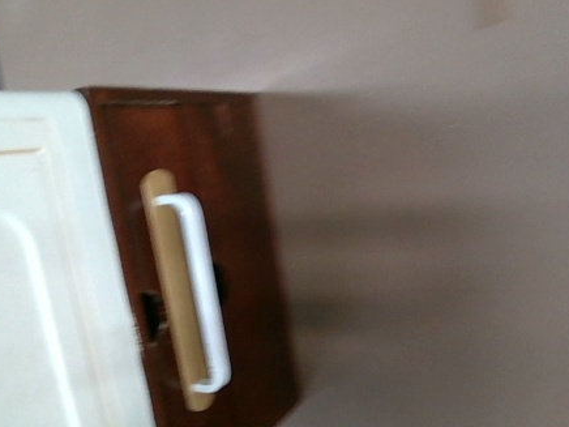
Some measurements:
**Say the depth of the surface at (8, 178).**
0.303m.

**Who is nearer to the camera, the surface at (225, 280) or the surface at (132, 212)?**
The surface at (132, 212).

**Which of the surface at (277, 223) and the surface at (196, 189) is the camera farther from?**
The surface at (277, 223).

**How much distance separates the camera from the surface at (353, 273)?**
0.491m.

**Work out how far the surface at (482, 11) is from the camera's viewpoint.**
0.390m.

